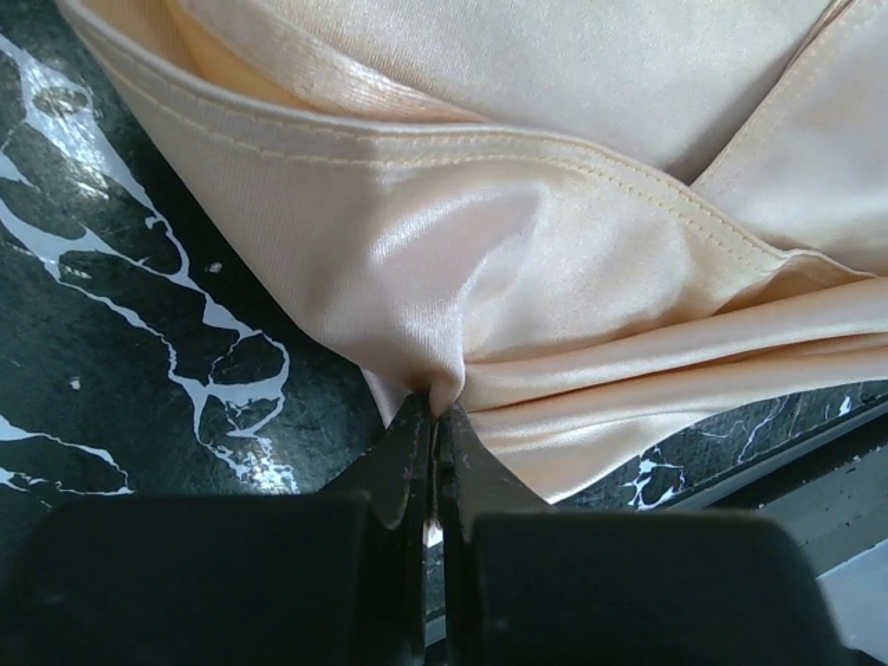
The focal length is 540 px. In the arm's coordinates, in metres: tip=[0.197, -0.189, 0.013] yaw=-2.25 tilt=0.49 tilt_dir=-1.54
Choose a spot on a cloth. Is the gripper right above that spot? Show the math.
Cloth: pixel (587, 221)
Where the gripper would land: (431, 396)
Gap right in the picture ≈ 0.039 m
Gap up in the picture ≈ 0.049 m
Picture right, in the arm's axes = (cos(yaw), sin(yaw)) = (cos(-2.25), sin(-2.25)) = (-0.628, -0.778)
Picture up, in the arm's axes = (-sin(yaw), cos(yaw)) = (0.778, -0.628)
Move = gap right × picture right + gap up × picture up = 0.039 × (-0.628, -0.778) + 0.049 × (0.778, -0.628) = (0.014, -0.061) m
Goal = tip + move = (0.197, -0.189) + (0.014, -0.061) = (0.211, -0.250) m
Length of the move = √(0.014² + (-0.061)²) = 0.063 m
Lined up (within 0.02 m)? 0.063 ≥ 0.02, so no
